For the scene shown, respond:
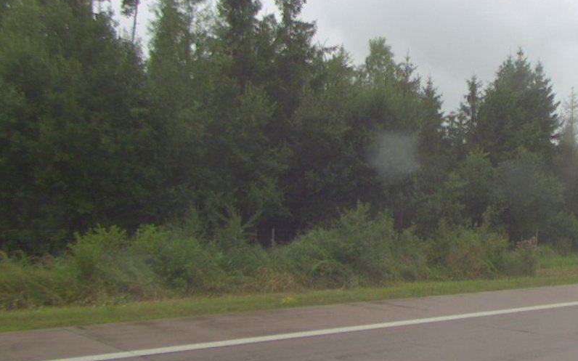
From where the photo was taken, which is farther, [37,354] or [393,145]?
[393,145]

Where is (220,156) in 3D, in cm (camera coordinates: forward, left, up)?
(2928, 264, 88)

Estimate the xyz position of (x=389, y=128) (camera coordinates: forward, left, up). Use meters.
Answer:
(29.86, -4.20, 2.11)

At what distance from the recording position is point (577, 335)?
8963mm

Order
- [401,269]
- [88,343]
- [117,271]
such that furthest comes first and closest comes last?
[401,269] > [117,271] > [88,343]

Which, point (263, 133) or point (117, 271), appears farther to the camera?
point (263, 133)

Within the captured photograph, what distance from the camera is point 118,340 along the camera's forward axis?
9476 millimetres

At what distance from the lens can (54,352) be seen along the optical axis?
8.51 m

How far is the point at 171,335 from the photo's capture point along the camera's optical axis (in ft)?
32.0

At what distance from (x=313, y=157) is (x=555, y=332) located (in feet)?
65.0

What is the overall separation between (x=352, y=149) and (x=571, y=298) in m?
15.1

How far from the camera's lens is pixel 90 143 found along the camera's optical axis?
2667 centimetres

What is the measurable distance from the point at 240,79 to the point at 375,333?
22930mm

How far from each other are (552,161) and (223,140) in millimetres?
27658

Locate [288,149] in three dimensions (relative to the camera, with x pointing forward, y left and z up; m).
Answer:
(27.68, -0.04, 1.12)

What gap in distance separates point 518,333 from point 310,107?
19.6 metres

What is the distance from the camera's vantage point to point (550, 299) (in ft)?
44.3

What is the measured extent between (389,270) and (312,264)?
3255 millimetres

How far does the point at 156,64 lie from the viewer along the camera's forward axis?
86.5ft

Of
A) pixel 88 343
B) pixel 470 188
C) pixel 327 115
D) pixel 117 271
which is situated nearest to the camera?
pixel 88 343

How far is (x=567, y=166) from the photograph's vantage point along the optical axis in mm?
46053

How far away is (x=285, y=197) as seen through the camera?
29.6m

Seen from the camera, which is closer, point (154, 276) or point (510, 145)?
point (154, 276)
